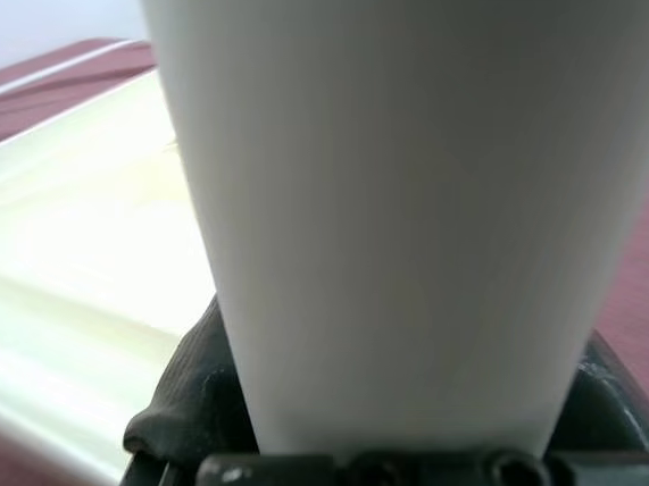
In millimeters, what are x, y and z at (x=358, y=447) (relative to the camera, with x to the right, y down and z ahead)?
(5, 31, 71)

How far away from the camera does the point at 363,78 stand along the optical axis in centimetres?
4.6

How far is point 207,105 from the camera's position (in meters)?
0.053

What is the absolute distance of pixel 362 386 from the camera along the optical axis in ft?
0.215

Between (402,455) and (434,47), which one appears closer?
(434,47)

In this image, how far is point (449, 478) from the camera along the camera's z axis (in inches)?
2.29

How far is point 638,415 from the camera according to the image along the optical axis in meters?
0.065

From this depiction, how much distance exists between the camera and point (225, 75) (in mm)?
50

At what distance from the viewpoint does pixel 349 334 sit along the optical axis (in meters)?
0.061

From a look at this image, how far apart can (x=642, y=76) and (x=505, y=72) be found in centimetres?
1.4

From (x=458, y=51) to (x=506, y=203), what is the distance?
0.017m

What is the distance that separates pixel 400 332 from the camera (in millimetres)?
59

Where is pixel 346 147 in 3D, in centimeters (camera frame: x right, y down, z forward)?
(0.2, -1.0, 4.9)

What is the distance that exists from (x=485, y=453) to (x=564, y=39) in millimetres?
54

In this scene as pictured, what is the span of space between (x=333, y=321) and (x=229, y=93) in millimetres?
31

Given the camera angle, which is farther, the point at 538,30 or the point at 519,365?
the point at 519,365

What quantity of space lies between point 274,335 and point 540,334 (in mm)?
36

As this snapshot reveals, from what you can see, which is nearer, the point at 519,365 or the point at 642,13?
the point at 642,13

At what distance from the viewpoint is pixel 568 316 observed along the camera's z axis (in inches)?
2.40

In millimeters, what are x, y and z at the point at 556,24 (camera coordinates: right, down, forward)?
(21, -20, 41)
